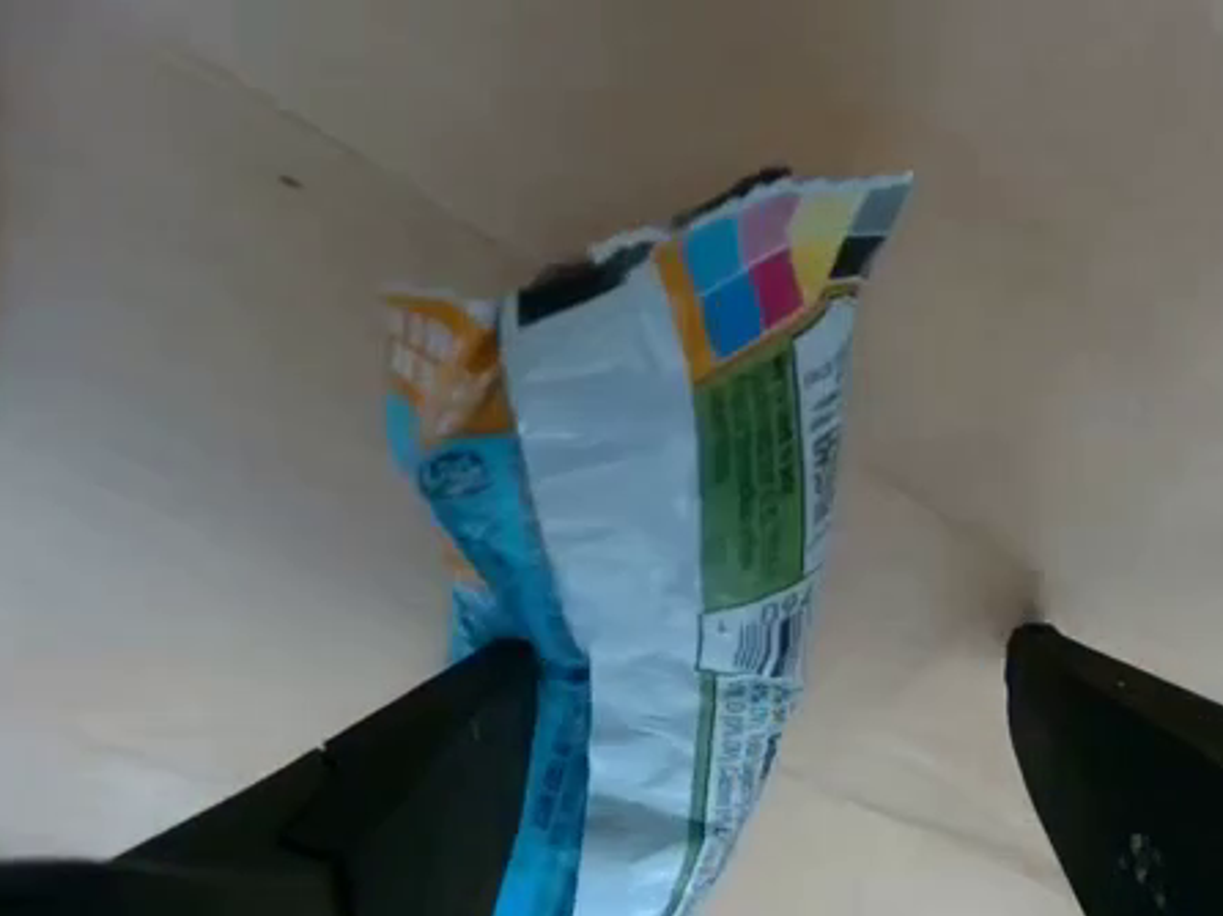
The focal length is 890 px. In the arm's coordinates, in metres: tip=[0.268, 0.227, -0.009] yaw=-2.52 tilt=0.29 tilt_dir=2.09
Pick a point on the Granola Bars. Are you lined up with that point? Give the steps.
Granola Bars: at (673, 470)
Where the gripper would land: (760, 658)
Offset right in the picture ≈ -0.010 m
Offset up in the picture ≈ 0.038 m
Picture right, in the arm's axes = (cos(yaw), sin(yaw)) = (cos(-2.52), sin(-2.52)) = (-0.813, -0.582)
Picture up, in the arm's axes = (-sin(yaw), cos(yaw)) = (0.582, -0.813)
Move = offset right × picture right + offset up × picture up = -0.010 × (-0.813, -0.582) + 0.038 × (0.582, -0.813) = (0.030, -0.025) m
New position = tip + move = (0.268, 0.227) + (0.030, -0.025) = (0.298, 0.202) m
Distance to move = √(0.030² + (-0.025)²) = 0.039 m
Lined up (within 0.02 m)? 0.039 ≥ 0.02, so no
